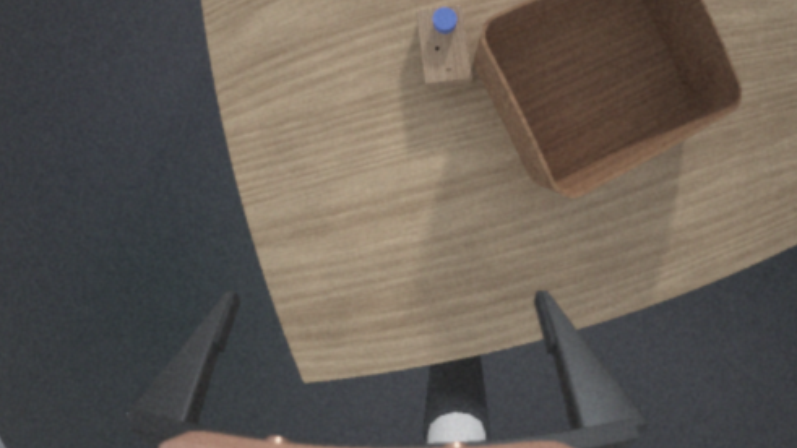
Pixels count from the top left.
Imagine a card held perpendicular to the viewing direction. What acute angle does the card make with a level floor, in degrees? Around 13 deg
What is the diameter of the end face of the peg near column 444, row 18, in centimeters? Around 2.5 centimetres
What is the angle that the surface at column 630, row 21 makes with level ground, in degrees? Around 0 deg
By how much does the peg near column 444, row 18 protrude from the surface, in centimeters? Around 1.7 centimetres
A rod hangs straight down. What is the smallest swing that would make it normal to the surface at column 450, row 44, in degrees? Around 0 deg
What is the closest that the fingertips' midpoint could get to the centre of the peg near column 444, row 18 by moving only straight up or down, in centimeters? Around 18.0 centimetres
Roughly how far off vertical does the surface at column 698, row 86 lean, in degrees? Around 0 deg
